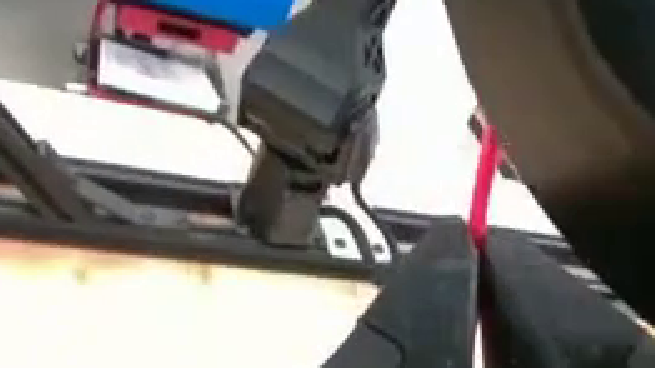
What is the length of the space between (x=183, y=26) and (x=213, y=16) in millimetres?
138

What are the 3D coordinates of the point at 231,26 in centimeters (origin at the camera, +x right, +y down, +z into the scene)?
(-22.7, -38.1, 195.1)

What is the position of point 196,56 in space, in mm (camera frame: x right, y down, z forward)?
(-324, -323, 2049)

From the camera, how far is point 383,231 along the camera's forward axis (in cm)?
58.7

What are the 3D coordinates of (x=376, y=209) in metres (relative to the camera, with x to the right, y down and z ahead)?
(0.040, 0.019, 0.641)

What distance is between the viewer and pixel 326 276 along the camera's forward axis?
22.82 inches

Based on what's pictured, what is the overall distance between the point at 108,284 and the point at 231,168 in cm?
17.4

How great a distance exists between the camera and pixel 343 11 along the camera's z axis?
48.8 centimetres

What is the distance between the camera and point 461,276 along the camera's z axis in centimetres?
8.6

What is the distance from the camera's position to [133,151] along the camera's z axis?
62.6 cm

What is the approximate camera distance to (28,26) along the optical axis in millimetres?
2209

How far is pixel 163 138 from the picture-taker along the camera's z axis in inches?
25.73

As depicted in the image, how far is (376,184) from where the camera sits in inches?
27.85

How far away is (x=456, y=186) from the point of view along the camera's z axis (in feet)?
2.483
